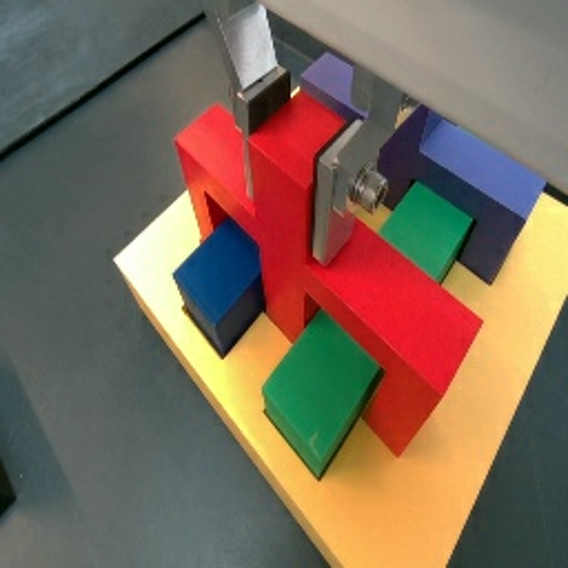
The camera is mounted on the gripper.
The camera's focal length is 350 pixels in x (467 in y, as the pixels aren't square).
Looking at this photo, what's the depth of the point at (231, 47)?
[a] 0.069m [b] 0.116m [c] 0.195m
b
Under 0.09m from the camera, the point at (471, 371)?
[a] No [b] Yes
a
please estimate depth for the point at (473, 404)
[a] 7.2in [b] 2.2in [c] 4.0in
a
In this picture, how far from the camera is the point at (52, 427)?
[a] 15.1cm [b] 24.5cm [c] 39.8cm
b
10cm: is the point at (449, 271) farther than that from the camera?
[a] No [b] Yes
b
